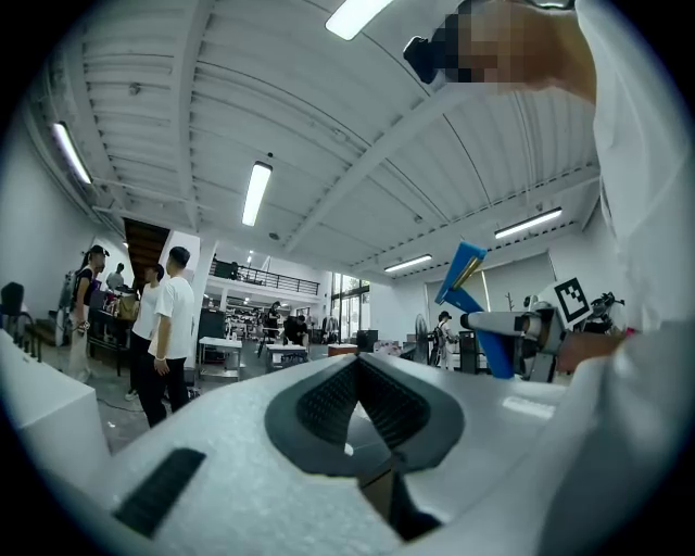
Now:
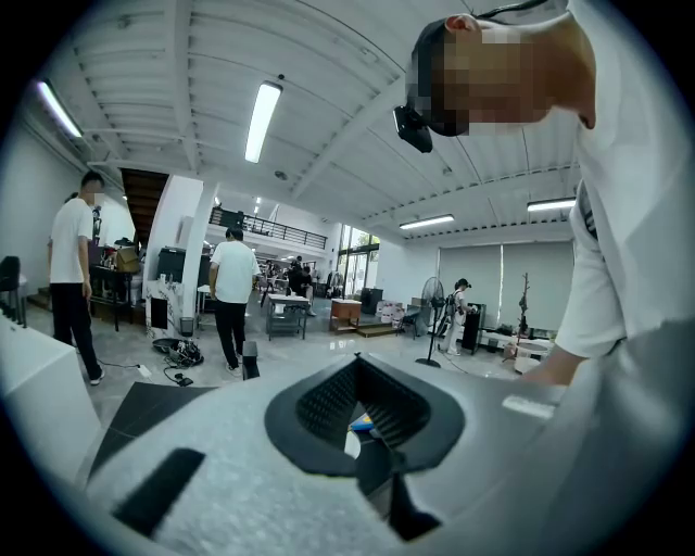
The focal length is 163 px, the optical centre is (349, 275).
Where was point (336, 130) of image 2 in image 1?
[319, 197]
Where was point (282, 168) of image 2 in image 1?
[275, 230]
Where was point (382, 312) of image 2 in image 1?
[379, 352]
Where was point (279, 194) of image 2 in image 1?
[273, 250]
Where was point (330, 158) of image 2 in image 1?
[316, 219]
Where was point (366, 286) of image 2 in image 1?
[361, 328]
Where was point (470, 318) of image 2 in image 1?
[466, 344]
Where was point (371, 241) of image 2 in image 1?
[362, 284]
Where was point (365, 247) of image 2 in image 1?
[356, 289]
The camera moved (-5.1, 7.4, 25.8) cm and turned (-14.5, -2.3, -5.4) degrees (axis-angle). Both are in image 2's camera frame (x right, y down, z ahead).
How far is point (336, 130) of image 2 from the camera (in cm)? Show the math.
Same point in image 1: (319, 197)
Lens distortion: too large to triangulate
Depth by eye ≈ 156.0 cm
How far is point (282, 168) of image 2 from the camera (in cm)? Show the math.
Same point in image 1: (275, 230)
Lens distortion: too large to triangulate
Depth by eye ≈ 236.3 cm
